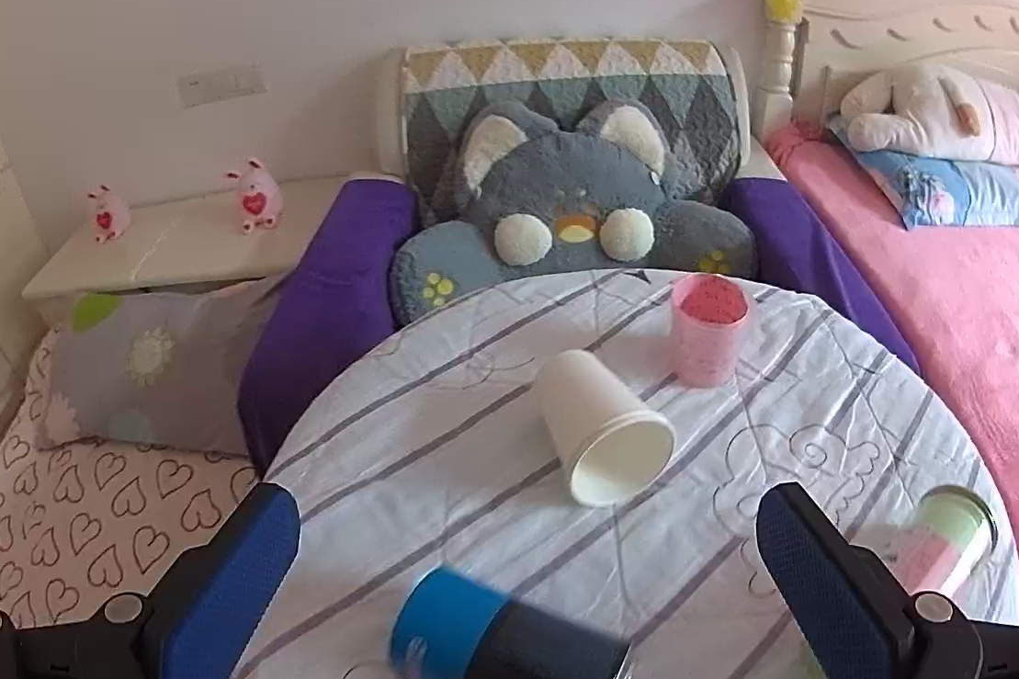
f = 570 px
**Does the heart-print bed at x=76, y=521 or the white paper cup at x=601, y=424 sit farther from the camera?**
The heart-print bed, by depth.

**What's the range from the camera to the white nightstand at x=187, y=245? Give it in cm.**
Estimated at 118.8 cm.

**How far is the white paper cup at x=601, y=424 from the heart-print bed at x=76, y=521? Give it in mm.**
It comes to 1082 mm.

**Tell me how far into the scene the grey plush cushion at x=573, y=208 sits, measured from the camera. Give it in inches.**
About 38.2 in.

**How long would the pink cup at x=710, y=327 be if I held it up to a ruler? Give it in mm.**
Best guess, 89 mm.

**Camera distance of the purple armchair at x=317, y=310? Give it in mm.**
I'd estimate 784 mm.

